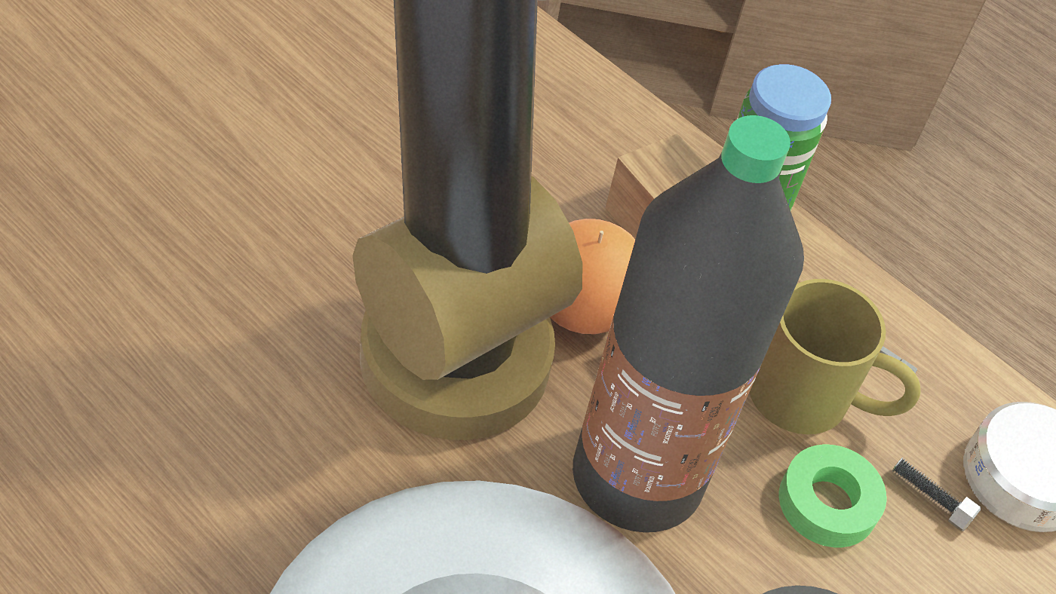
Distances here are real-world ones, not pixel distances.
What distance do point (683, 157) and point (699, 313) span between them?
1.082 ft

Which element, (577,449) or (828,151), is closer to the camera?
(577,449)

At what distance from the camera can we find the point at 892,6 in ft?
6.531

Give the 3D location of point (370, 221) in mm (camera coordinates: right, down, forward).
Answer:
(-114, -55, 1015)

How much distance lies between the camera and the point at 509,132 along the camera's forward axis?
0.758 meters

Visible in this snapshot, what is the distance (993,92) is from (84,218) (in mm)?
1742

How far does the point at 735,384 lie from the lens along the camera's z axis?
76.5 cm

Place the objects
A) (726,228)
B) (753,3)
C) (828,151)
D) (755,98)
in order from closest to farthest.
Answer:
(726,228)
(755,98)
(753,3)
(828,151)

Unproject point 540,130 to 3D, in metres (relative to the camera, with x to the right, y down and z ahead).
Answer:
(0.010, -0.131, 1.095)

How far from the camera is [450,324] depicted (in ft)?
2.666

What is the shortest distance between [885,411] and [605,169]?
0.950 ft

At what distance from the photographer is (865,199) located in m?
2.125

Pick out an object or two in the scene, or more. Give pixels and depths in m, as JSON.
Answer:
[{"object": "bolt", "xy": [956, 508], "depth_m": 0.908}]

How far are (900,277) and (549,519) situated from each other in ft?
4.258

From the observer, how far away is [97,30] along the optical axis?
1.102 meters

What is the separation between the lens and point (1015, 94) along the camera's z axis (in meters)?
2.321

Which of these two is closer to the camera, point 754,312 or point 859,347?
point 754,312

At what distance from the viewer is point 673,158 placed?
3.333ft
